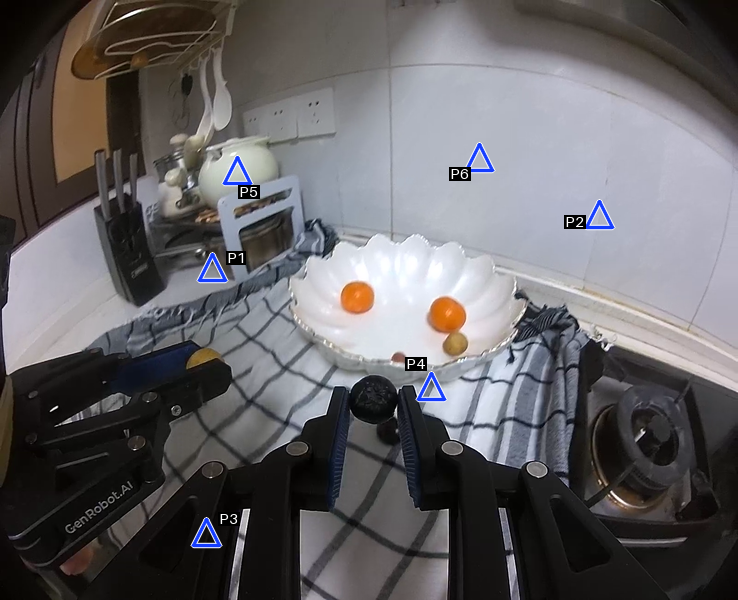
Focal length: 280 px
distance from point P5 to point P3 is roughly 50.6cm
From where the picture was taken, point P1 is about 56.4cm away.
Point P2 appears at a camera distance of 29.0cm.
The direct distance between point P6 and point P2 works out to 19.8cm.
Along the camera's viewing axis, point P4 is 29.1cm out.
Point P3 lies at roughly 4.1cm from the camera.
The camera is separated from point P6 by 34.4cm.
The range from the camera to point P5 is 40.0cm.
